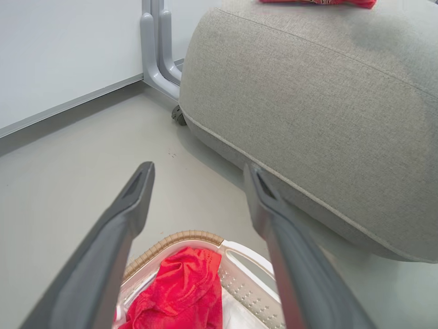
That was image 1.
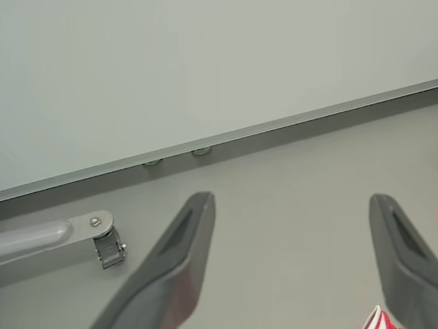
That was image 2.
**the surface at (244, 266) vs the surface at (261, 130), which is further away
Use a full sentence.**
Checking the surface at (244, 266) against the surface at (261, 130), the farther from the camera turns out to be the surface at (261, 130).

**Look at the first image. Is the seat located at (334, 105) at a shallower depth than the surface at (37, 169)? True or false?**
True

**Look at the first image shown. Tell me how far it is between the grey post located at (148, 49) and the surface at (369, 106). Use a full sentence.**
The 3D distance between the grey post located at (148, 49) and the surface at (369, 106) comes to 544 millimeters.

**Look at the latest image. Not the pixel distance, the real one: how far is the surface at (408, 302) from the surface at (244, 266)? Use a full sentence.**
As the crow flies, the surface at (408, 302) to the surface at (244, 266) is 515 millimeters.

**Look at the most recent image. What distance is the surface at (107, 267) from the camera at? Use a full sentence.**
The distance between the lens and the surface at (107, 267) is 622 millimeters.

